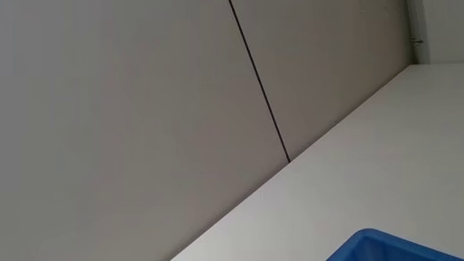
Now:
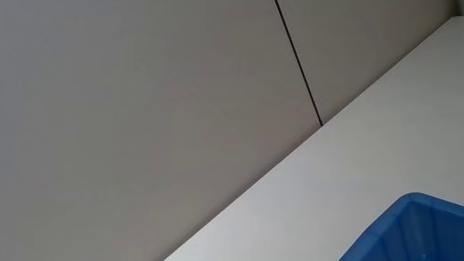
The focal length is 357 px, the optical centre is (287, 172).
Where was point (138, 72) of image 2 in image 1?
[114, 110]
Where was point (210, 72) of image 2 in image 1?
[184, 111]
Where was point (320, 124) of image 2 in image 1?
[288, 160]
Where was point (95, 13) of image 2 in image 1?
[75, 56]
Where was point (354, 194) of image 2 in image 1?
[317, 229]
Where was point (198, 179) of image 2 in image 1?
[168, 212]
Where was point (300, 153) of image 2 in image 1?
[268, 188]
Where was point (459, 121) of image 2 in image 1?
[414, 162]
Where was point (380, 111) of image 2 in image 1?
[343, 150]
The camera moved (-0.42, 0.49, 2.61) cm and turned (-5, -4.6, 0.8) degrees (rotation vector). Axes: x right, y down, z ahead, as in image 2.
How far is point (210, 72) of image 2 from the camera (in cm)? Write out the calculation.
Same point in image 1: (184, 111)
Lens distortion: small
Corrected for the turn = (184, 111) rotated by (5, 4.6, -0.8) degrees = (212, 81)
Shift in y = 81 - 72 = 9 px, too small to triangulate
Depth by eye: about 43.3 cm
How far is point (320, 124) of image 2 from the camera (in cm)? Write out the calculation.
Same point in image 1: (288, 160)
Lens distortion: small
Corrected for the turn = (288, 160) rotated by (5, 4.6, -0.8) degrees = (316, 128)
Shift in x = 316 - 320 = -4 px, too small to triangulate
Depth by eye: about 57.5 cm
